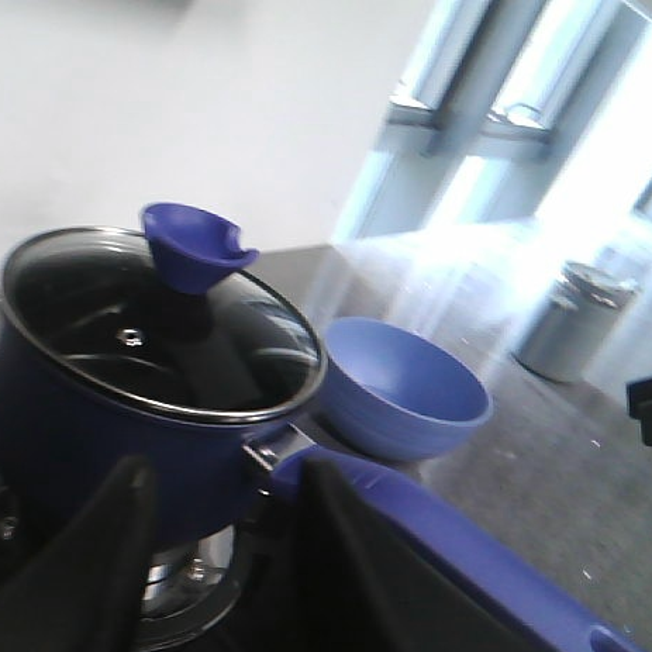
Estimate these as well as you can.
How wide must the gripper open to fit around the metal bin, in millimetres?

roughly 72 millimeters

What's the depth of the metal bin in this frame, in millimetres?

roughly 782 millimeters

